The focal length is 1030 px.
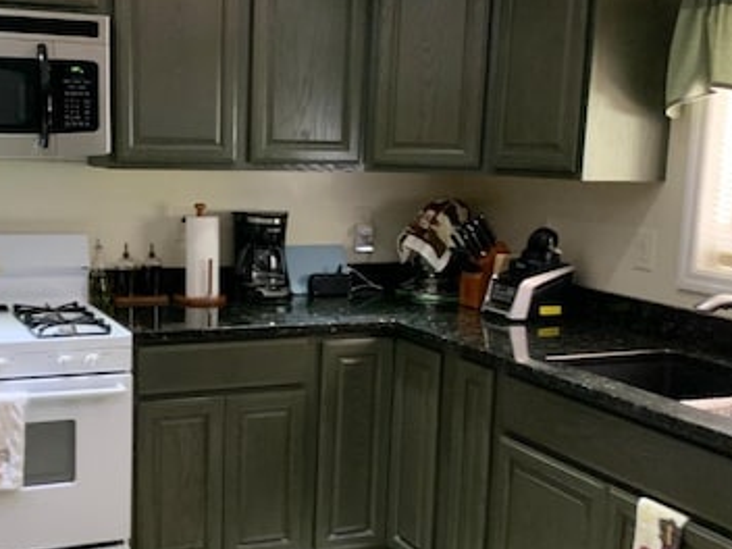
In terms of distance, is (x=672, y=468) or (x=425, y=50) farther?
(x=425, y=50)

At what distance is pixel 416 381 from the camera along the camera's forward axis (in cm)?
325

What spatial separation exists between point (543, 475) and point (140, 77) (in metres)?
1.70

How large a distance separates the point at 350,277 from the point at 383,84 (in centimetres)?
73

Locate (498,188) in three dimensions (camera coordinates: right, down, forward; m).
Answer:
(0.49, -0.32, 4.01)

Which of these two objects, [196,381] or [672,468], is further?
[196,381]

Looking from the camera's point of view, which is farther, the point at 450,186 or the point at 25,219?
the point at 450,186

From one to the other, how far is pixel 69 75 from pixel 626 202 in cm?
179

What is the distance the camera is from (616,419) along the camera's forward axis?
2484mm

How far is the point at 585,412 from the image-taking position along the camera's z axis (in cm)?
258

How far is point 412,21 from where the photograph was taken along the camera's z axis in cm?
353

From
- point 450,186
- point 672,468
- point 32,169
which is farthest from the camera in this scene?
point 450,186

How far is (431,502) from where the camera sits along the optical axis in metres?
3.22

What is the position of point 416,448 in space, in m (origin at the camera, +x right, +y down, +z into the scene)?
(0.16, 0.55, 3.27)

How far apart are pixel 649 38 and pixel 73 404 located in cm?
199

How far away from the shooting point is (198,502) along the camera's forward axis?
3130mm

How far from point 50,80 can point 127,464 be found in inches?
46.0

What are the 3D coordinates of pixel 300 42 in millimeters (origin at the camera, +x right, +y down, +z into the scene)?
(-220, -765, 3447)

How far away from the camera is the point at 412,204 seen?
4052 mm

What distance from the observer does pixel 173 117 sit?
129 inches

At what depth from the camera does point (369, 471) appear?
3.40 m

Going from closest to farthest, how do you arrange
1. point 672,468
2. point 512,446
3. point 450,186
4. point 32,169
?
point 672,468, point 512,446, point 32,169, point 450,186

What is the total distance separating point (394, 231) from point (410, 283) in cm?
26
